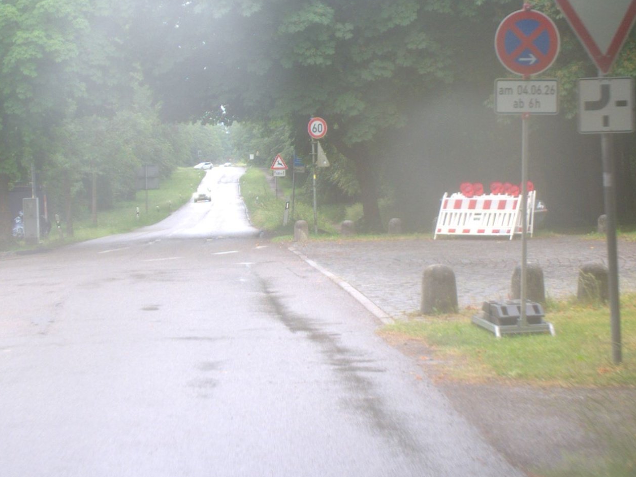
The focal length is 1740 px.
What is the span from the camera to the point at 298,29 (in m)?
50.2

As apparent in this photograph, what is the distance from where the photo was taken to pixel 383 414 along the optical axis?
1124 centimetres

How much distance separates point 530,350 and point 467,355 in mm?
524

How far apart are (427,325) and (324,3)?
3370 centimetres

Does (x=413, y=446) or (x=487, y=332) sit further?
(x=487, y=332)

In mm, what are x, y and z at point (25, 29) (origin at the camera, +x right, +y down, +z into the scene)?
(-8445, -5982, 49929)

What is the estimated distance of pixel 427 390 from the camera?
12.4 metres

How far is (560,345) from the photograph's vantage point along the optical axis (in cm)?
1522

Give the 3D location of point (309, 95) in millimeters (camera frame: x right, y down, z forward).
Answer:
(-253, -4180, 51296)

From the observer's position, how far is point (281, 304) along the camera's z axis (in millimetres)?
20633

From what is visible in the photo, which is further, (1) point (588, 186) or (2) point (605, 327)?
(1) point (588, 186)

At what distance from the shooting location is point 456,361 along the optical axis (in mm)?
14477

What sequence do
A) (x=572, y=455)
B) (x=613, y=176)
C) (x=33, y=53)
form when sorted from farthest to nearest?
(x=613, y=176) → (x=33, y=53) → (x=572, y=455)

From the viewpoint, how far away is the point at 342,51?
49644mm

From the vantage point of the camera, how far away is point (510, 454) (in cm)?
989

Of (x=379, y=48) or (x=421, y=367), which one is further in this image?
(x=379, y=48)

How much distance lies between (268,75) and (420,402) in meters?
40.7

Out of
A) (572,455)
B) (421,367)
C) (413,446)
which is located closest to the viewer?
(572,455)

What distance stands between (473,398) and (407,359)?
7.66ft

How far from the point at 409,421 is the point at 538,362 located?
2.96 metres

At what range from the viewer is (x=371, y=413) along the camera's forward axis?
11332 millimetres

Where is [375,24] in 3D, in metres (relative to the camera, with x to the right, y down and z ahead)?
(1.72, -6.33, 51.90)

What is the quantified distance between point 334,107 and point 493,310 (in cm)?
3695
